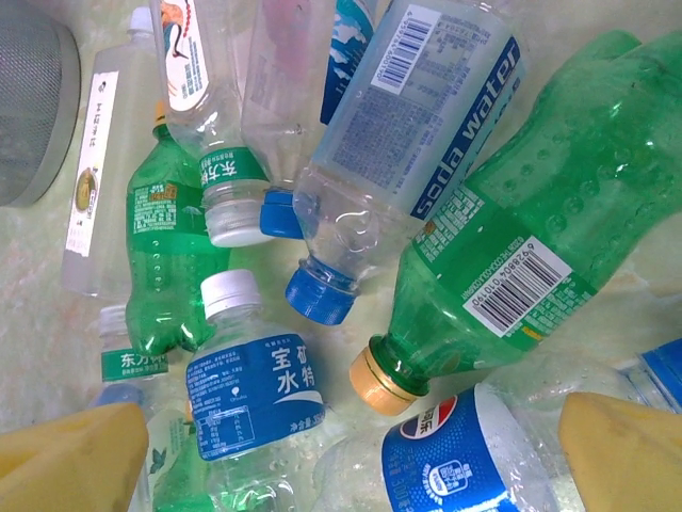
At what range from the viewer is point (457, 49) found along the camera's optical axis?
14.9 centimetres

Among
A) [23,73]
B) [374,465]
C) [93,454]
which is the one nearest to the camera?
[93,454]

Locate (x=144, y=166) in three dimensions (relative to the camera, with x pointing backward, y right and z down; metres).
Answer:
(-0.250, -0.121, -0.054)

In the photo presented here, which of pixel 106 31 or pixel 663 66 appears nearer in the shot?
pixel 663 66

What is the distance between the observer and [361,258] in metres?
0.174

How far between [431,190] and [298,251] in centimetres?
10.5

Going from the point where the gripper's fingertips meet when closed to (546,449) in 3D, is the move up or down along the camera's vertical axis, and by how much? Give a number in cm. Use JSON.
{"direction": "down", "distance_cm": 2.9}

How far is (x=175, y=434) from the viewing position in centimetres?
25.7

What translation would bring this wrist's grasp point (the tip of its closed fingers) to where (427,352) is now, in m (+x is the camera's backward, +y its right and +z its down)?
(-0.064, 0.030, 0.000)

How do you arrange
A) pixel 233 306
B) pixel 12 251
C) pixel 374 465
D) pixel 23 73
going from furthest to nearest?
1. pixel 12 251
2. pixel 23 73
3. pixel 233 306
4. pixel 374 465

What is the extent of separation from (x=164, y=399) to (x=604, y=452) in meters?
0.296

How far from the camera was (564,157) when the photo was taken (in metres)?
0.130

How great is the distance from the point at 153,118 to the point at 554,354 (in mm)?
279

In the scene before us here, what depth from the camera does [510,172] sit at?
0.452 ft

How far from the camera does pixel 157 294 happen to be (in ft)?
0.762

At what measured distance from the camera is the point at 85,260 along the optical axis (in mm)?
271

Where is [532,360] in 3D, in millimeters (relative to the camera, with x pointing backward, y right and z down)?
(-175, 80, 44)

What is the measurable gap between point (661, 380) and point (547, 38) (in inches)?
5.83

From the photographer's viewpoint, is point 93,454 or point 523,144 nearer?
point 93,454

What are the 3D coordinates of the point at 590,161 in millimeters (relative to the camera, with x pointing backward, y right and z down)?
(-126, 76, -29)

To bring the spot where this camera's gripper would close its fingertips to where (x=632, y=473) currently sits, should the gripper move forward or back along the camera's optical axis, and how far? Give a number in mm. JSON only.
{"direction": "back", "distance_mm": 23}

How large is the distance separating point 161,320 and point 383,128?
16.1cm

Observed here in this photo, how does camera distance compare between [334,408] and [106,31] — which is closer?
[334,408]

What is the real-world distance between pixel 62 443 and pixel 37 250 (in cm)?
45.9

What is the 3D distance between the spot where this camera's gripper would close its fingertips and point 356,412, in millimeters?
136

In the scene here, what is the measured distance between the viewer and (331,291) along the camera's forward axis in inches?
7.51

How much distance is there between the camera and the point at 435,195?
0.174 meters
